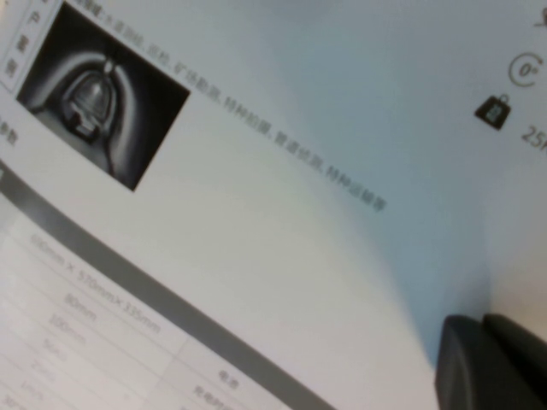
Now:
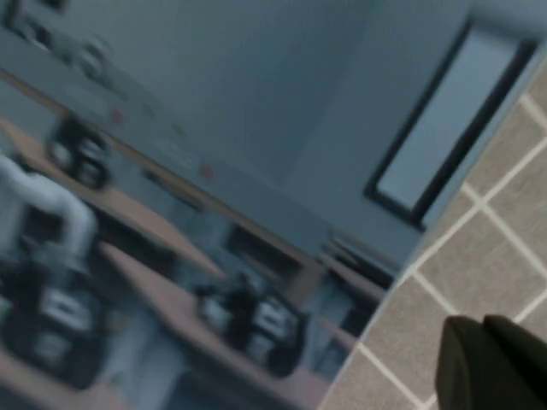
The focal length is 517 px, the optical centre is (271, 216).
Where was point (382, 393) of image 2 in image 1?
out of view
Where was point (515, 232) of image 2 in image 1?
out of view
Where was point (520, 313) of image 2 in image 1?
out of view
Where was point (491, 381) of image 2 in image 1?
on the gripper
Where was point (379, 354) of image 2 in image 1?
out of view
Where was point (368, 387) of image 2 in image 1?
out of view
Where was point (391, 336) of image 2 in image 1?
out of view
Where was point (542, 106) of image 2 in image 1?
out of view
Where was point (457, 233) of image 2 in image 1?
out of view
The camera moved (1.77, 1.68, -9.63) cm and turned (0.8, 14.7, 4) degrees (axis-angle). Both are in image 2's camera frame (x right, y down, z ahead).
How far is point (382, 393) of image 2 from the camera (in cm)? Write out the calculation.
Same point in image 1: out of view, so can't triangulate
Depth by eye ≈ 23.9 cm
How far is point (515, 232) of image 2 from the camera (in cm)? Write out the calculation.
Same point in image 1: out of view, so can't triangulate
Depth by eye ≈ 22.9 cm
